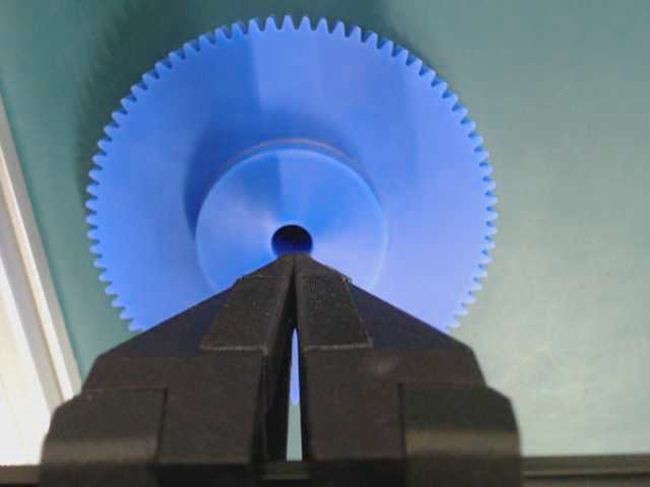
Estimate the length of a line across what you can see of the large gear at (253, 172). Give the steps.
Physical span: about 12.5 cm
Opposite edges: (90, 172), (489, 172)
Span in the image = 489 - 90 = 399 px
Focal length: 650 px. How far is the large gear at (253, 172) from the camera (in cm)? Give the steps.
Depth = focal length * physical span / span in the image = 650 * 12.5 / 399 = 20.4 cm
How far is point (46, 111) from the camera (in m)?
0.207
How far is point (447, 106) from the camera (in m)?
0.196
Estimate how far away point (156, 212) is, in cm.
20.6
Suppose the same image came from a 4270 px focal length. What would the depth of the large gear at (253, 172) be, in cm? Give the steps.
Depth = focal length * physical span / span in the image = 4270 * 12.5 / 399 = 133.8 cm
